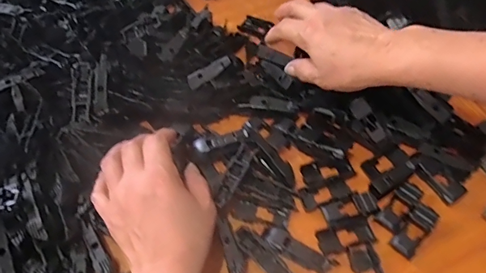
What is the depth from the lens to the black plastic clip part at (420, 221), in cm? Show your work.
Edge pixels: (430, 207), (397, 251)
Physical size across the view ≈ 5.0 cm
Size in pixels = √((430 − 397)² + (251 − 207)²) = 55 px
Focal length ≈ 420 px
Depth = focal length × physical size / size in pixels = 420 × 5.0 / 55 = 38.2 cm
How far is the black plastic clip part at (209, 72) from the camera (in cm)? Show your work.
Edge pixels: (188, 84), (230, 59)
Physical size across the view ≈ 5.3 cm
Size in pixels = √((230 − 188)² + (84 − 59)²) = 49 px
Depth = focal length × physical size / size in pixels = 420 × 5.3 / 49 = 45.4 cm
